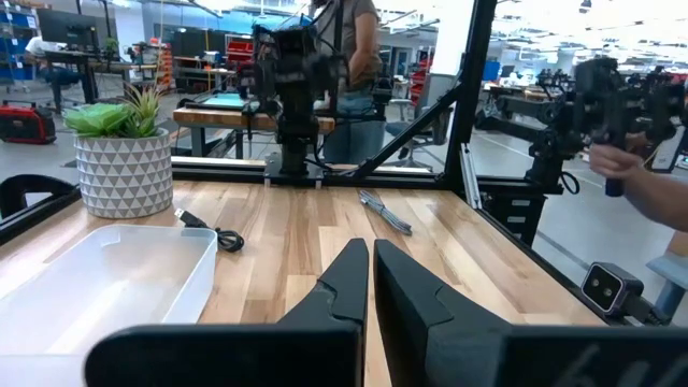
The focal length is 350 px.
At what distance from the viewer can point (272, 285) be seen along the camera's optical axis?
411 mm

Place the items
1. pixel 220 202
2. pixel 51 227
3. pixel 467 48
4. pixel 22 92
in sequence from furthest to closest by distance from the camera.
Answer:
pixel 22 92 > pixel 467 48 > pixel 220 202 > pixel 51 227

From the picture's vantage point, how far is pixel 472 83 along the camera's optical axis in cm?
73.6

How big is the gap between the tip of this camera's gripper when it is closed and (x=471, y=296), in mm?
358

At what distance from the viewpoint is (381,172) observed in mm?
825

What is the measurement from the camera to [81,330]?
1.037 feet

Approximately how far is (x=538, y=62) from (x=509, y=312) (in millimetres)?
5260

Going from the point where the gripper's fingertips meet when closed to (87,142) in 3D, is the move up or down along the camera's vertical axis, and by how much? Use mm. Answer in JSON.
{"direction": "up", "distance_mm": 95}

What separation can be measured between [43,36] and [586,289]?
19.048 ft

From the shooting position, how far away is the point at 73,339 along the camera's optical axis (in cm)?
30.6

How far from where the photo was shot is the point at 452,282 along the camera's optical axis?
446 mm

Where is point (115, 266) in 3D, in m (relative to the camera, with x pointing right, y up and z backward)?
(-0.269, -0.082, -0.402)

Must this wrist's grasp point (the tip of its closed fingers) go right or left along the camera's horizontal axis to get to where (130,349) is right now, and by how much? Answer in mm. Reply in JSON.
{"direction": "left", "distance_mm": 32}

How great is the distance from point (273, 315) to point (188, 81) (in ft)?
16.257

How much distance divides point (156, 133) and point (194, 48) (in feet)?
15.176

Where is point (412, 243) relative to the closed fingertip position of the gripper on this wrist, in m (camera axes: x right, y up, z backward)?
(0.092, -0.056, -0.432)

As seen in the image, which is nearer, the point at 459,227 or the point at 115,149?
the point at 115,149

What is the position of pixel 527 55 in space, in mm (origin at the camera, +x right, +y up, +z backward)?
(2433, 1886, -4644)

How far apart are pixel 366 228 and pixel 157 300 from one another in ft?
1.055

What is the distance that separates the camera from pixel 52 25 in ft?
13.603

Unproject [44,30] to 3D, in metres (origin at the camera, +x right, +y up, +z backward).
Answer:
(-3.632, 1.982, -4.143)

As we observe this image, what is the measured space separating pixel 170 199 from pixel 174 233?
24.3cm

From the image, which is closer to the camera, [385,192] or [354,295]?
[354,295]

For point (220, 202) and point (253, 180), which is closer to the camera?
point (220, 202)

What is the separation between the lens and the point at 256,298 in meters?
0.387

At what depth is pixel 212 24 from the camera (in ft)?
14.501

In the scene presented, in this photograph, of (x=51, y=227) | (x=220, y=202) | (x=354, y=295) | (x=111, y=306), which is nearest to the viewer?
(x=354, y=295)
